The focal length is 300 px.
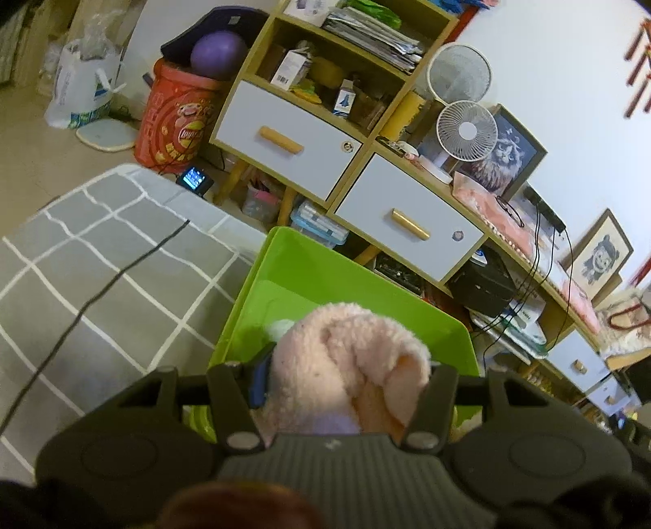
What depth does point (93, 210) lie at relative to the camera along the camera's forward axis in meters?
0.232

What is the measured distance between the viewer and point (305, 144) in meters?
0.702

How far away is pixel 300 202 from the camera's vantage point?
836 millimetres

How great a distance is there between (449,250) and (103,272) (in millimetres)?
776

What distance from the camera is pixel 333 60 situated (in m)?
0.740

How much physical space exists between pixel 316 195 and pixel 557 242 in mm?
926

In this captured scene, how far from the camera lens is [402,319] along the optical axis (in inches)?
13.21

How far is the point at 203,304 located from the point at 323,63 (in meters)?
0.763

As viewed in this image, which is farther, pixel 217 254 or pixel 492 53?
pixel 492 53

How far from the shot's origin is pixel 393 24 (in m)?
0.498

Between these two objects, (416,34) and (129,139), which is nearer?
(416,34)

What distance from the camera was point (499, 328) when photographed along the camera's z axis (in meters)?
0.859

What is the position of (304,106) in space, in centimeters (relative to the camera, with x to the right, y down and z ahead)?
(-7.0, -42.2, 65.2)

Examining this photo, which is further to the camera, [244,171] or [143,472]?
[244,171]

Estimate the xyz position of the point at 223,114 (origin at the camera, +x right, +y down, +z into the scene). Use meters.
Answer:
(-0.290, -0.438, 0.684)

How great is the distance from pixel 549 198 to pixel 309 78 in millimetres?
911

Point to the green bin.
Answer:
(261, 281)

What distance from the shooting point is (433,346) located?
0.352 meters
